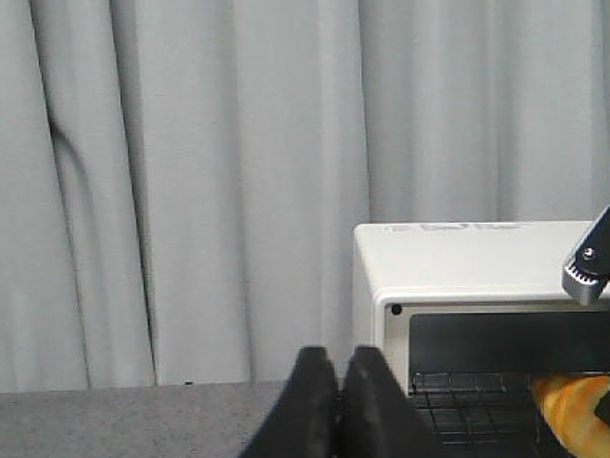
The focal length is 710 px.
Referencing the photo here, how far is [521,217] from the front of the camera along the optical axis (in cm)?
78.9

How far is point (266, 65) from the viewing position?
0.748 metres

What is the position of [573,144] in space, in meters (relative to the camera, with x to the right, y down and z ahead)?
(0.294, -0.093, 0.761)

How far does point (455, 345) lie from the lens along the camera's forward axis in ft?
2.011

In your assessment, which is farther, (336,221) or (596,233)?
(336,221)

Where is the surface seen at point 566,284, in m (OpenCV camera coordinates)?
(0.155, 0.033, 0.416)

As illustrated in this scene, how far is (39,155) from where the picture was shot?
2.467 ft

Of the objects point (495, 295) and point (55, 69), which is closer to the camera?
point (495, 295)

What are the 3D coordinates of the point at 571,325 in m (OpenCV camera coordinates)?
(0.228, 0.082, 0.601)

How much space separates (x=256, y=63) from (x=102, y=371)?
0.381 m

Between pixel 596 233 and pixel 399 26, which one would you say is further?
pixel 399 26

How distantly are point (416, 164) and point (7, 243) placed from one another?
1.466ft

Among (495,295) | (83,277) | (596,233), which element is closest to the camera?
(596,233)

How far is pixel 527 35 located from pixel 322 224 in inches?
11.85

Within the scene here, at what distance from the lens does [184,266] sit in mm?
784

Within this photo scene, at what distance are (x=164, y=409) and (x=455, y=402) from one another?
0.992 ft

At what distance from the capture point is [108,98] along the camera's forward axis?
743 millimetres

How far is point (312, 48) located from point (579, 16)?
0.932 ft

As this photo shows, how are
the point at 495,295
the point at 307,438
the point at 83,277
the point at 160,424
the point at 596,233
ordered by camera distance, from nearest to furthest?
the point at 307,438
the point at 596,233
the point at 495,295
the point at 160,424
the point at 83,277

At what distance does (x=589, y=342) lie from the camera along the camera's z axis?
0.602 meters

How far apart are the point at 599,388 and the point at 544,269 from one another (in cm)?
9.4

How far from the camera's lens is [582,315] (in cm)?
59.9

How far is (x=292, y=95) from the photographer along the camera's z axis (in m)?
0.757
